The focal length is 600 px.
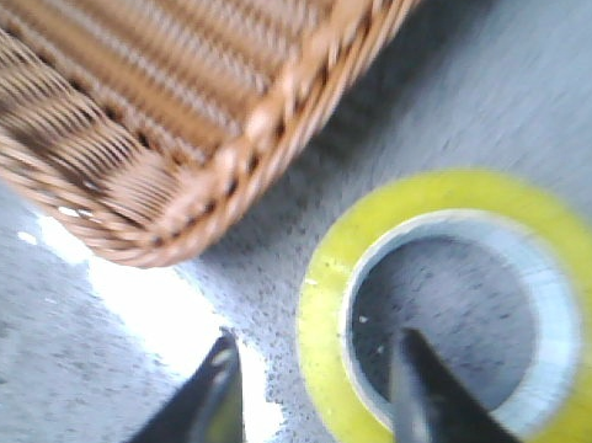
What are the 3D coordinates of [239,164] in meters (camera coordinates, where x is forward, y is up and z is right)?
(0.203, 0.019, -0.019)

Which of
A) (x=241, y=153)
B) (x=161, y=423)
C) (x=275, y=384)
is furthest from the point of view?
(x=275, y=384)

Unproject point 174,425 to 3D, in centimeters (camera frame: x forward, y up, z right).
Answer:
(8.3, -2.7, -1.6)

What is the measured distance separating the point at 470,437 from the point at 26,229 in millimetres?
248

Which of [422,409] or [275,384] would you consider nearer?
[422,409]

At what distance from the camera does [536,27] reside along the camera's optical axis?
0.26m

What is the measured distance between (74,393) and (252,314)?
8.4 centimetres

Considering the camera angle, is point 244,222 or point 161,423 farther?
point 244,222

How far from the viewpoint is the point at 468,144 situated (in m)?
0.26

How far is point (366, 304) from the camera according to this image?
25.5 cm

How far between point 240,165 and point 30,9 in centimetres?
15.2

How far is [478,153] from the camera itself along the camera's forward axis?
0.847 ft

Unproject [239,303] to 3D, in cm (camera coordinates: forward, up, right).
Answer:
(26.2, -3.5, -2.5)

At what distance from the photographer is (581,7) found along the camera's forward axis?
25.9 cm

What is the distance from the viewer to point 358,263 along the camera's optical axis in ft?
0.71

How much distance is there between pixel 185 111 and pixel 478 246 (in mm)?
139

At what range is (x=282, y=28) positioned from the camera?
0.26 m

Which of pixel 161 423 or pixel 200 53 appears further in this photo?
pixel 200 53

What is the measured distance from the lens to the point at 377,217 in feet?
0.72

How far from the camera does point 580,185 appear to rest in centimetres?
25.0

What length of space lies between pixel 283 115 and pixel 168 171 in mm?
71

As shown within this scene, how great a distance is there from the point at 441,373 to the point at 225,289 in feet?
0.58

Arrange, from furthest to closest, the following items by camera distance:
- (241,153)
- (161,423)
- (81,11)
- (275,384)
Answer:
(81,11) > (275,384) > (241,153) > (161,423)
